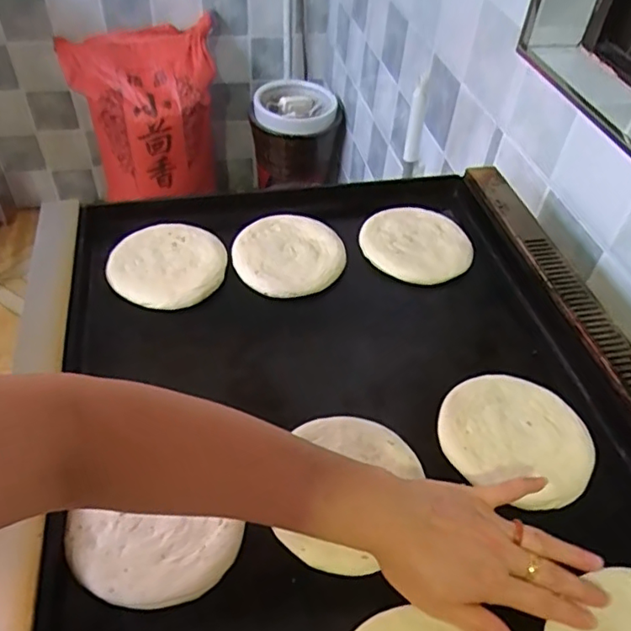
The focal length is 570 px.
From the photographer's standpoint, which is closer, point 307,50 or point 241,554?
point 241,554

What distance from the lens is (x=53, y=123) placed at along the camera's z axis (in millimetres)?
1787

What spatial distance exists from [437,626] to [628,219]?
1.700 ft

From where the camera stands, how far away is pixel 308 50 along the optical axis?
2.041m

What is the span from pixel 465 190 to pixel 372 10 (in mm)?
1117

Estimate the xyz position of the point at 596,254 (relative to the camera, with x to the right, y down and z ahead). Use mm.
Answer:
(366, -79, 741)

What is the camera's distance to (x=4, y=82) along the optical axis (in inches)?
67.53

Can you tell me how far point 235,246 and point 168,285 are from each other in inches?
3.78

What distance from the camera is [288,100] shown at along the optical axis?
184.4 cm

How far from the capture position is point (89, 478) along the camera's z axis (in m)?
0.299

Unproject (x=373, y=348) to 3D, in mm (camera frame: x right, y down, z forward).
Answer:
(60, 34, 583)

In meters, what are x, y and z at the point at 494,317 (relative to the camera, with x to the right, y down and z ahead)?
(0.198, 0.002, 0.630)

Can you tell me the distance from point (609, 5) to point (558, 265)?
0.460 metres

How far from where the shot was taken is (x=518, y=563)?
38.9cm

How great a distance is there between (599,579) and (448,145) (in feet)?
2.889

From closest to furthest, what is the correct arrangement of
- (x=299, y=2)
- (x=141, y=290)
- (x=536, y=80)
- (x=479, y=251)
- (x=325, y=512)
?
(x=325, y=512) < (x=141, y=290) < (x=479, y=251) < (x=536, y=80) < (x=299, y=2)

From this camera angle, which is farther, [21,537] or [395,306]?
[395,306]

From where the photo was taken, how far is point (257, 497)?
1.121 ft

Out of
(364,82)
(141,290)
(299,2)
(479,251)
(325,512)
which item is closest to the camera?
(325,512)

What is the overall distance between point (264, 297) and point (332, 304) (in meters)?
0.075

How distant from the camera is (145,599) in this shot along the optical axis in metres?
0.399

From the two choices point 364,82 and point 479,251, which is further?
point 364,82

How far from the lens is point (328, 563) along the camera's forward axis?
1.397 ft
